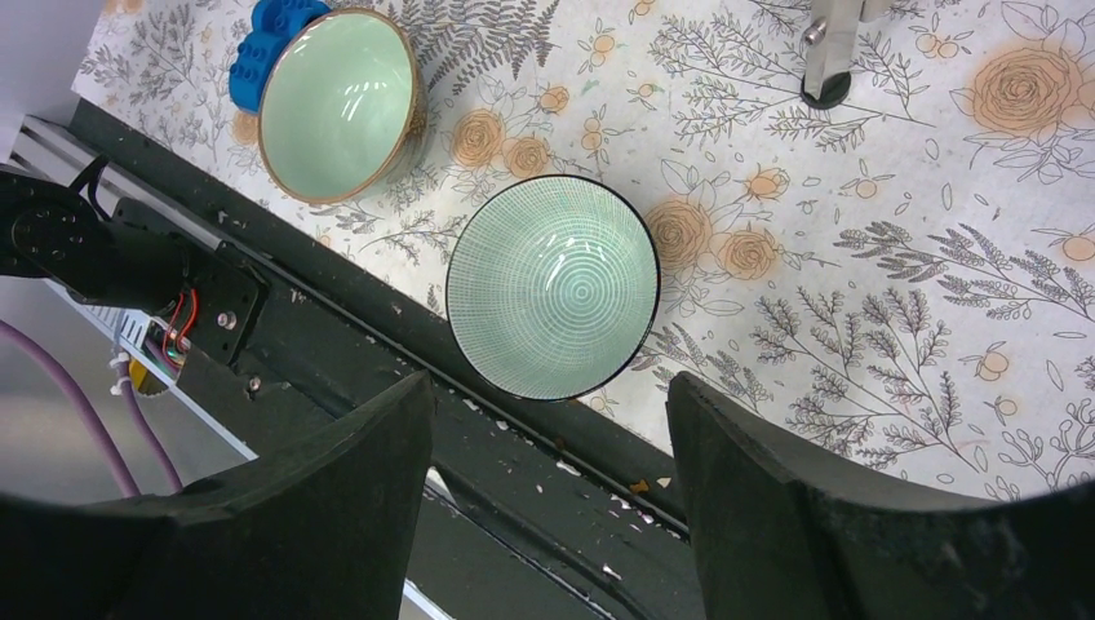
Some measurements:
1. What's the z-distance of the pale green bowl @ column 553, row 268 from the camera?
The camera is 30.8 cm from the pale green bowl @ column 553, row 268.
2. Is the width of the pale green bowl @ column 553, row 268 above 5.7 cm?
yes
